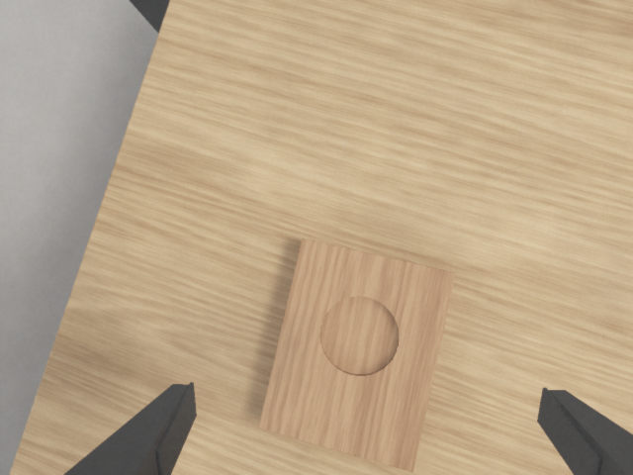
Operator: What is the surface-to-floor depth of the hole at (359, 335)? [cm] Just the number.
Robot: 0.4
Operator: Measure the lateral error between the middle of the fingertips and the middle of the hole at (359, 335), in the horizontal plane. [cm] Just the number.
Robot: 0.5
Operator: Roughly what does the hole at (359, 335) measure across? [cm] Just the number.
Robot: 4.2
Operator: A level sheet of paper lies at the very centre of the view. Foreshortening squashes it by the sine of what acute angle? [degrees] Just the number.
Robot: 82
